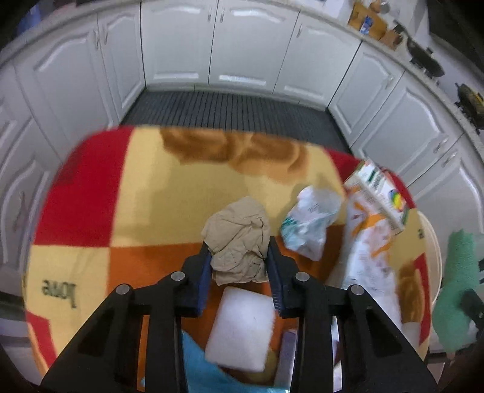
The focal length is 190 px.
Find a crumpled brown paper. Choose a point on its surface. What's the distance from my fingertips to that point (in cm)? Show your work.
Where the fingertips would meet: at (239, 246), depth ~ 13.1 cm
Crumpled brown paper: at (239, 239), depth ~ 11.1 cm
Ahead = object depth - fingertip depth = 11.1 - 13.1 = -2.0 cm
Right of the fingertips ~ 0.0 cm
Down from the fingertips ~ -1.0 cm
Total distance = sqrt(ahead**2 + right**2 + down**2) = sqrt((-2.0)**2 + 0.0**2 + (-1.0)**2) = 2.2 cm
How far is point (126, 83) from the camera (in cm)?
75.9
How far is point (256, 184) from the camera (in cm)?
18.7
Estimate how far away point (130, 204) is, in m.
0.156
